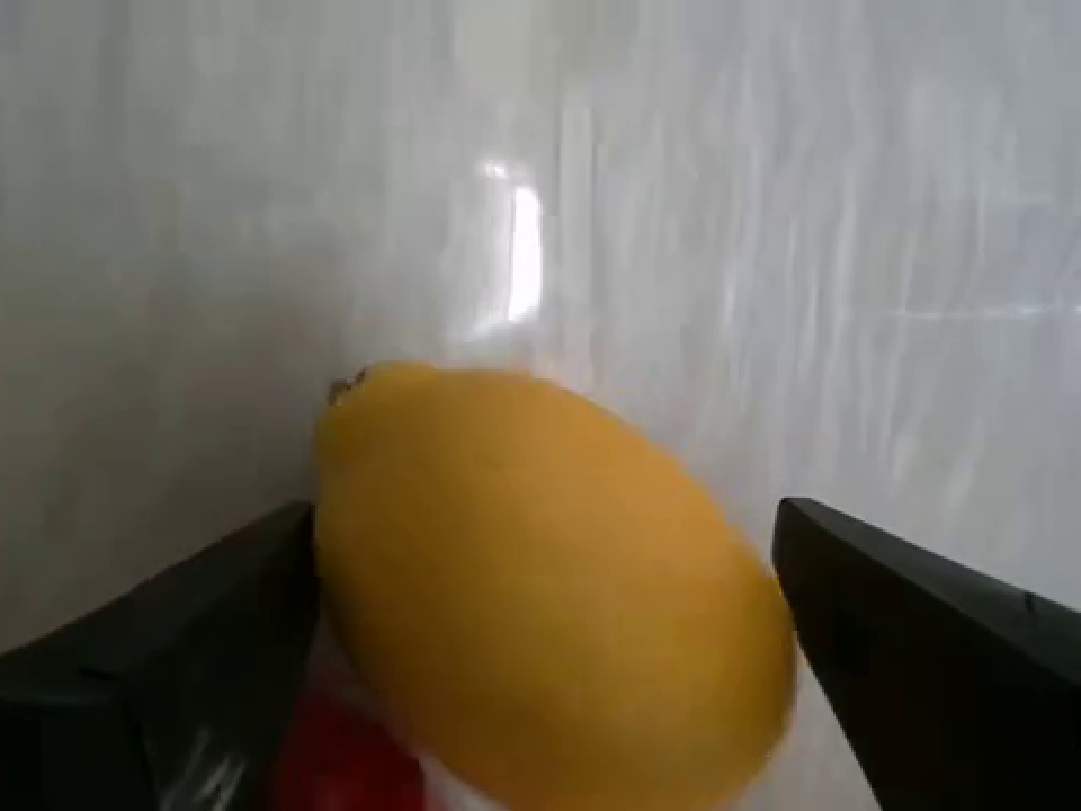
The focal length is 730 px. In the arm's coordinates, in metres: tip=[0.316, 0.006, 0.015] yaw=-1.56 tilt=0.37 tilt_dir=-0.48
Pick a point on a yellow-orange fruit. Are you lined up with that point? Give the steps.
Yellow-orange fruit: at (543, 598)
Where the gripper would land: (547, 532)
Error right in the picture ~ -0.008 m
Error up in the picture ~ -0.001 m
Picture right, in the arm's axes = (cos(yaw), sin(yaw)) = (cos(-1.56), sin(-1.56)) = (0.011, -1.000)
Picture up, in the arm's axes = (-sin(yaw), cos(yaw)) = (1.000, 0.011)
Move = error right * picture right + error up * picture up = -0.008 * (0.011, -1.000) + (-0.001) * (1.000, 0.011) = (-0.001, 0.008) m
New position = tip + move = (0.316, 0.006) + (-0.001, 0.008) = (0.315, 0.014) m
Length of the move = sqrt((-0.001)**2 + 0.008**2) = 0.008 m
Lined up (within 0.02 m)? 0.008 < 0.02, so yes
